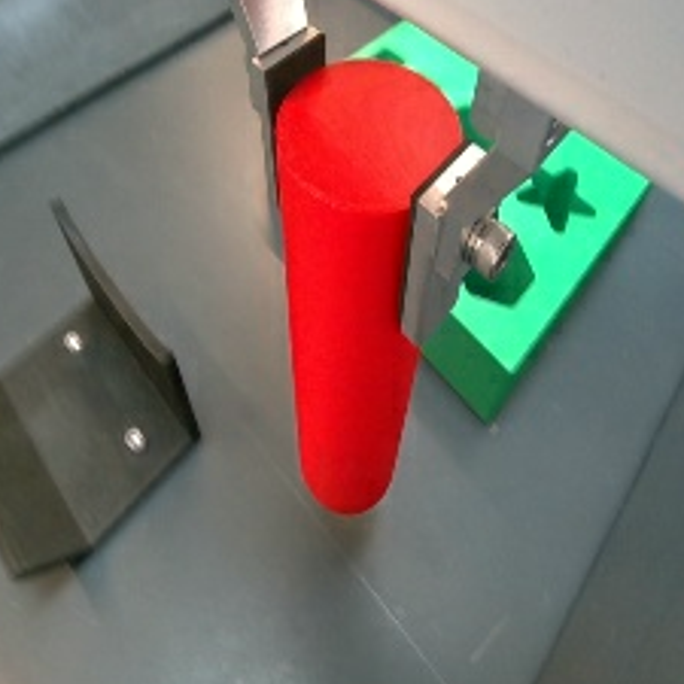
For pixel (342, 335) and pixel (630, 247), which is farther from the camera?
Pixel (630, 247) is the farther one.
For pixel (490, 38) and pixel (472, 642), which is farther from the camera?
Pixel (472, 642) is the farther one.
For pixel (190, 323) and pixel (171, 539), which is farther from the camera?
Pixel (190, 323) is the farther one.
